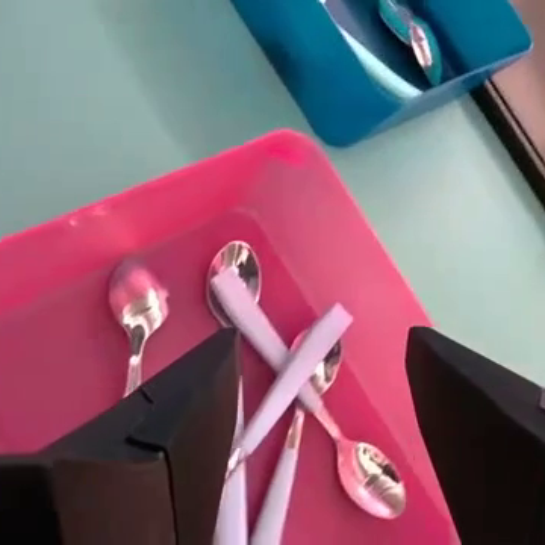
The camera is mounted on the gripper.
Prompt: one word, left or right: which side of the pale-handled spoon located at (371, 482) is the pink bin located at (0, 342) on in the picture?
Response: Left

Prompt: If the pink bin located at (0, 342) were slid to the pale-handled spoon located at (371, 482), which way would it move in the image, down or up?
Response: Down

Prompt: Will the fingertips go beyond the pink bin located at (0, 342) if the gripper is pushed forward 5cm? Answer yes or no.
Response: No

